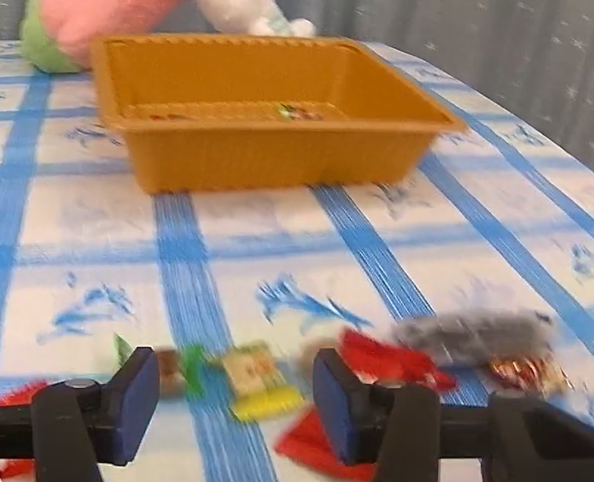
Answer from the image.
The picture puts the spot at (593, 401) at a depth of 10.3 inches.
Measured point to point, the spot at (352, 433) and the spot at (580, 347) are 10.3 inches apart.
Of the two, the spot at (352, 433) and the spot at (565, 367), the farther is the spot at (565, 367).
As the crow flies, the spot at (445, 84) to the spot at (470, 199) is 13.1 inches.
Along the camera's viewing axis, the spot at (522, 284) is 13.7 inches out.
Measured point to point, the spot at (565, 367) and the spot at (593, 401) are 1.1 inches apart.
